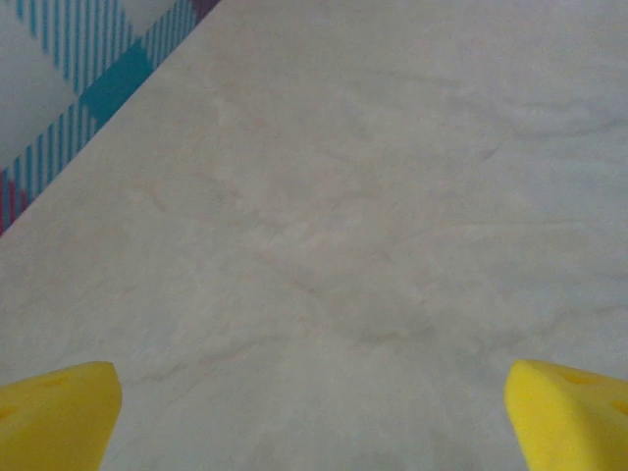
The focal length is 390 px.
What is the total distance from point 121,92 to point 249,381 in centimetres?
31.2

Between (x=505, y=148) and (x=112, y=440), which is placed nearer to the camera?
(x=112, y=440)

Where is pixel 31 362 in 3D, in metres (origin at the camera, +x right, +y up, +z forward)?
(-0.134, -0.061, 0.185)

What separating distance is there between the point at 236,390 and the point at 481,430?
0.099m

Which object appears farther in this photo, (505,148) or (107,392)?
(505,148)

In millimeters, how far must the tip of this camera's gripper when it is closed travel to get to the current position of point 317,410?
74

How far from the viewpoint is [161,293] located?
0.196m

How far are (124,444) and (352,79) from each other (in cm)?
24.6

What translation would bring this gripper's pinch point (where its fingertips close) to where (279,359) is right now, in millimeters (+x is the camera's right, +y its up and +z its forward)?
(-14, -19, 77)

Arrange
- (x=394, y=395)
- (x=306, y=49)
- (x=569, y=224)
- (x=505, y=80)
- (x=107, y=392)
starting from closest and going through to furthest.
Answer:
(x=107, y=392) → (x=394, y=395) → (x=569, y=224) → (x=505, y=80) → (x=306, y=49)

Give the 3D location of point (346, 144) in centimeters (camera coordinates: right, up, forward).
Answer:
(2.3, 5.6, 23.3)

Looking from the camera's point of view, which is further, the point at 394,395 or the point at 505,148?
the point at 505,148

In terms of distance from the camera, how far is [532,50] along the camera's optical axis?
25.7 cm

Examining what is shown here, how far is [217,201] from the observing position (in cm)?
22.3

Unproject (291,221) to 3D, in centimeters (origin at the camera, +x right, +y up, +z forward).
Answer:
(-0.9, 0.8, 20.9)

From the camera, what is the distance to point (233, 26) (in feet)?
1.058

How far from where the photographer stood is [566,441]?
0.073 meters

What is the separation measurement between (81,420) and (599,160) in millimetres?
250

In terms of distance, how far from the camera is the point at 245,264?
0.198 metres

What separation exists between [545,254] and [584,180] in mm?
53

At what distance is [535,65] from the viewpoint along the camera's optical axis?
0.816 feet

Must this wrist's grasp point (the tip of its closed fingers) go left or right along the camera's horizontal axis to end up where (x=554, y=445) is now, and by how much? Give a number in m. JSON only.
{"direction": "right", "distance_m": 0.049}

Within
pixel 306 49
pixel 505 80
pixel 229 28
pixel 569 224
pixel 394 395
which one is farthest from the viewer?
pixel 229 28

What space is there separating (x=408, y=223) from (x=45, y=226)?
213 millimetres

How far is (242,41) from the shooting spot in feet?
1.013

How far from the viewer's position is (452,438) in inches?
5.72

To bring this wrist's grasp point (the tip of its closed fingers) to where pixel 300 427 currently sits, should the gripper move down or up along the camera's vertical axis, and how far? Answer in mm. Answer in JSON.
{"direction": "down", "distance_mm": 42}
